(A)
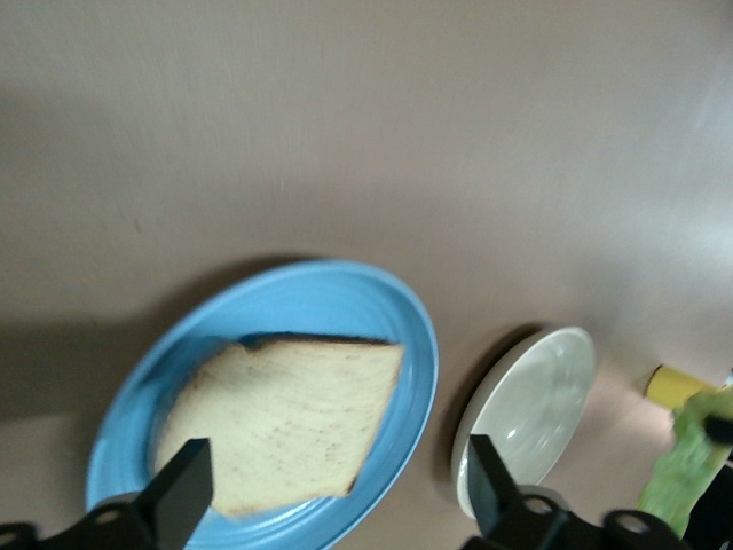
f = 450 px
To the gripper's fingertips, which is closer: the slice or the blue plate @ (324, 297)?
The slice

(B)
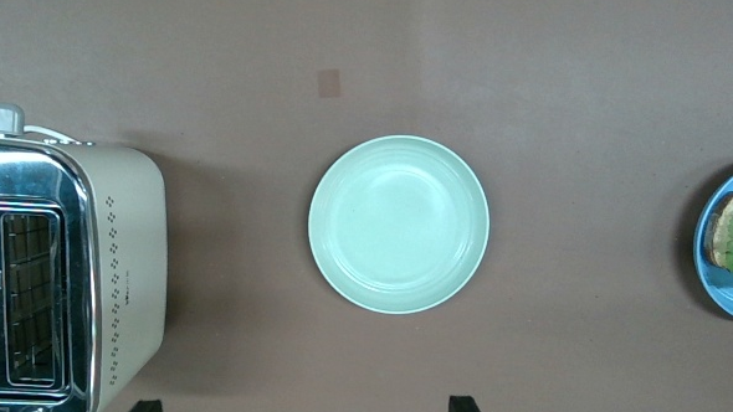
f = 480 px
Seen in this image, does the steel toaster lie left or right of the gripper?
Left

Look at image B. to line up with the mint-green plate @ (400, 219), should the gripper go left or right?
Right

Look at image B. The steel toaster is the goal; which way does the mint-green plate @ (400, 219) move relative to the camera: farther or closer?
Closer

